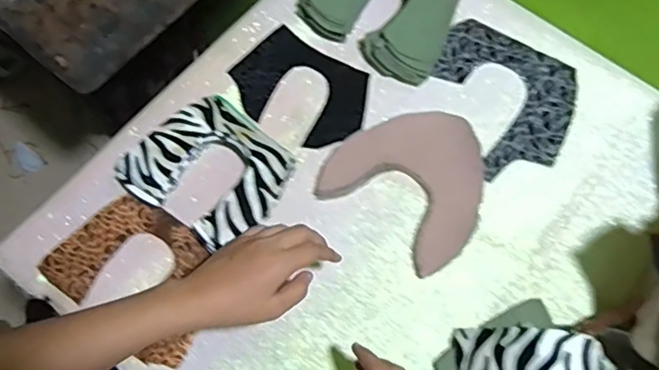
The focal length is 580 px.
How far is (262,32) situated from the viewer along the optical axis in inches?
26.57

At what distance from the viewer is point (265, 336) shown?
1.863 ft

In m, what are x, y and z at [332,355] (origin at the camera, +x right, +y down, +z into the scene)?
(0.002, 0.164, 0.566)

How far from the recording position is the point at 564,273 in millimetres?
603

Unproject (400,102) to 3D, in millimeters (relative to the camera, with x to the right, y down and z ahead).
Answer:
(78, -92, 659)

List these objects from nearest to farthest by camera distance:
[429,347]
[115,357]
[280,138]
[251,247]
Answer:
[115,357] → [251,247] → [429,347] → [280,138]

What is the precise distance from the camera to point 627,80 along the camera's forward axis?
2.214 ft

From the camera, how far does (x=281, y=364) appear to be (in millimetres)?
560

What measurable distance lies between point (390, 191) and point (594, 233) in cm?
21.1

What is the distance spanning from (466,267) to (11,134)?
3.950 ft

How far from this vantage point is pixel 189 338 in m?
0.56

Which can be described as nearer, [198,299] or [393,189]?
[198,299]

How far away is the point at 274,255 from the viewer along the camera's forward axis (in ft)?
1.58

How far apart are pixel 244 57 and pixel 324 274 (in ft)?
0.86

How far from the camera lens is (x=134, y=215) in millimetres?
596

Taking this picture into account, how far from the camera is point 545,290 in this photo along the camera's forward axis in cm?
59.3

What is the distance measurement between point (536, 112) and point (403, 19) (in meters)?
0.18

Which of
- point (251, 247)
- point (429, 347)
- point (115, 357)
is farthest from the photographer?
point (429, 347)

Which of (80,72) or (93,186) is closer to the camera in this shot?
(93,186)

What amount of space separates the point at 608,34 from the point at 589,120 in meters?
0.10

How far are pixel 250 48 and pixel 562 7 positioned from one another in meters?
0.36

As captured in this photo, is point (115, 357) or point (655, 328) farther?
point (655, 328)

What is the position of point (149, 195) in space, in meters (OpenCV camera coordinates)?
(-0.183, 0.011, 0.583)
